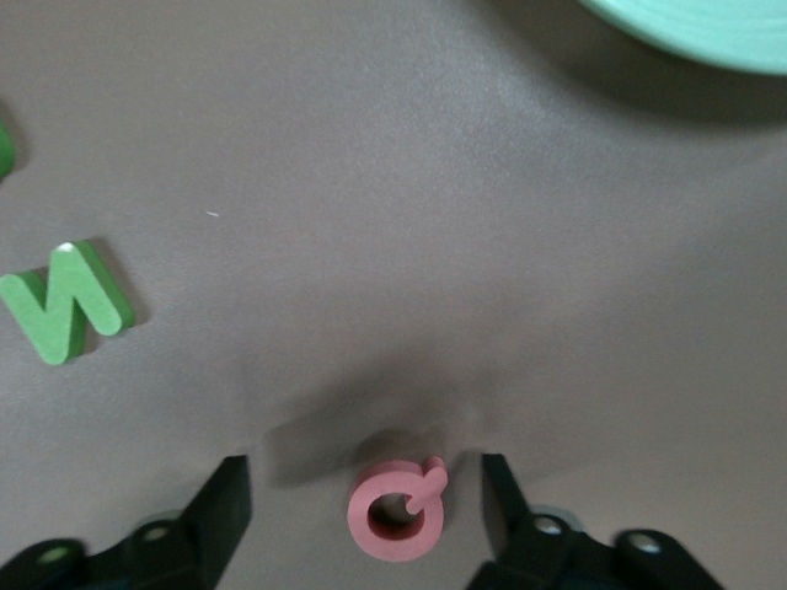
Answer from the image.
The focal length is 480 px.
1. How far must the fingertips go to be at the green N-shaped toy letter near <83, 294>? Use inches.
I estimate 4.2 inches.
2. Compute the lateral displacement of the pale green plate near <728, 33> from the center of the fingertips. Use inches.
For the pale green plate near <728, 33>: 3.7 inches to the right.
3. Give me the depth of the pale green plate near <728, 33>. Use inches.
Approximately 4.7 inches.
